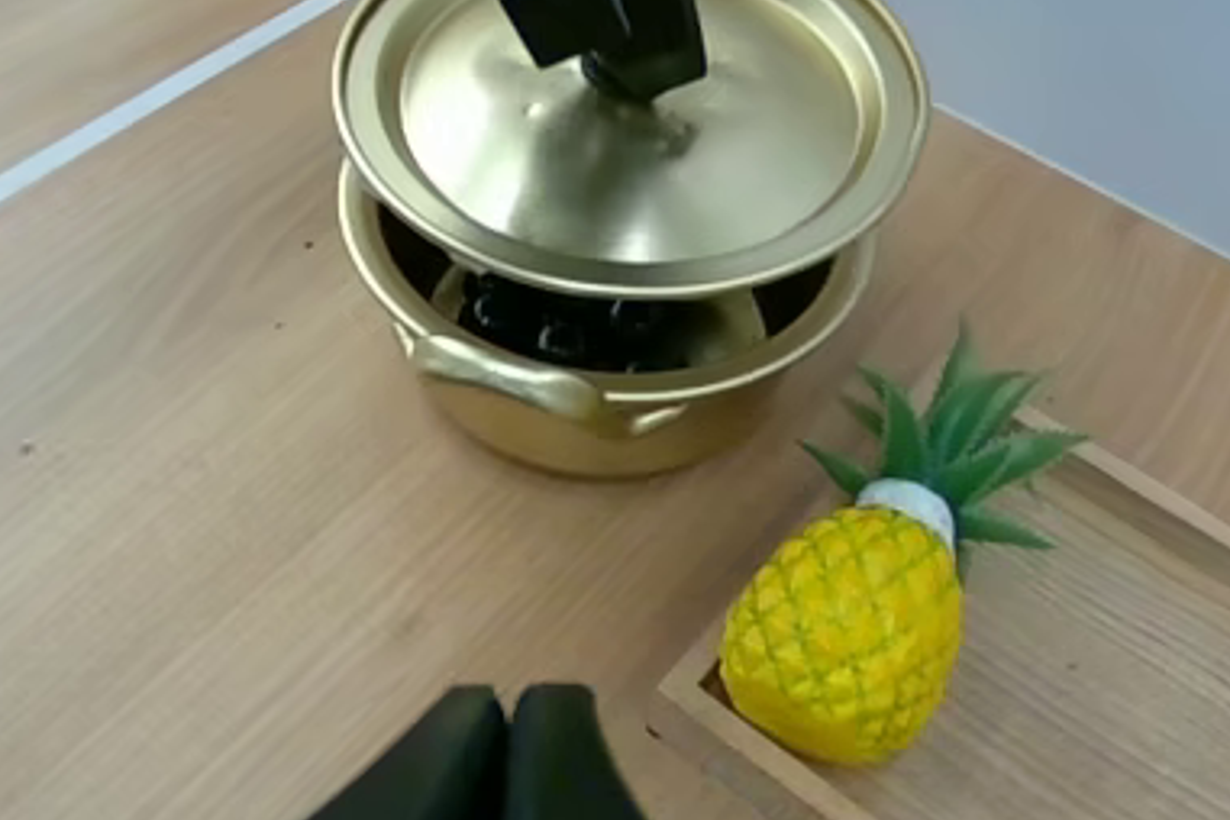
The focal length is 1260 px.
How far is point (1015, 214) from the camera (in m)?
0.51
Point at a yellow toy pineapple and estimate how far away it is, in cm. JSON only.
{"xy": [837, 647], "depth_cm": 30.5}
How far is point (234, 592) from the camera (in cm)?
37.0
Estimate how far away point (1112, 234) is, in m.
0.51
